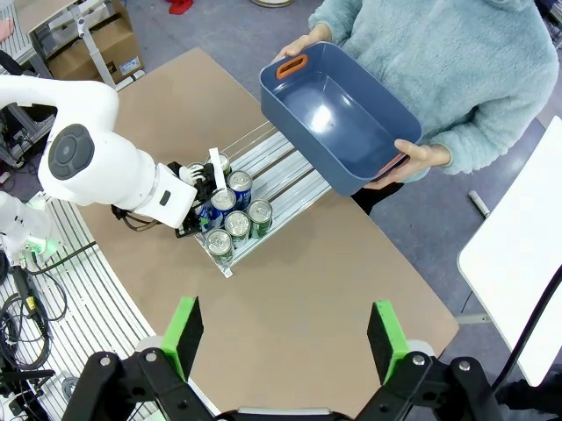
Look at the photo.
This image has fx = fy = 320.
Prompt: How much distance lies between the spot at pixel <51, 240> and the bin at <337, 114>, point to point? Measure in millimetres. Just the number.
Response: 917

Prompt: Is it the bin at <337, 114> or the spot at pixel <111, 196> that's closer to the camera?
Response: spot at pixel <111, 196>

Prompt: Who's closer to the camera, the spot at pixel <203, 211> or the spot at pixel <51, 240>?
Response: spot at pixel <203, 211>

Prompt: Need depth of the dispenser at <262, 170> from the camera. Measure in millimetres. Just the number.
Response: 814

